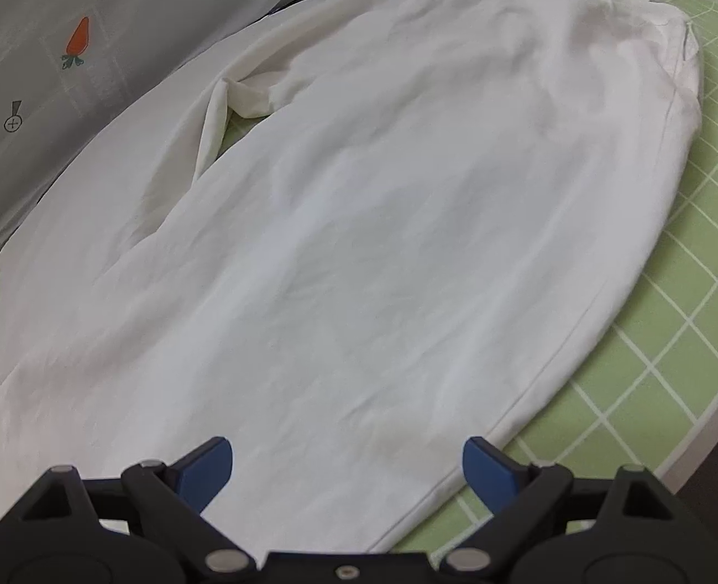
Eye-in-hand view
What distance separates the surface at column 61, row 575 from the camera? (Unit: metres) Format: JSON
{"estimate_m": 0.037}

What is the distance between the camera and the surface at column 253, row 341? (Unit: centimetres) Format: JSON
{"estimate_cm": 21.1}

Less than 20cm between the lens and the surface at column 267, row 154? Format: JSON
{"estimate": false}

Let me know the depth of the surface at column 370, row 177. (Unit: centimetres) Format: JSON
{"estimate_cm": 24.2}

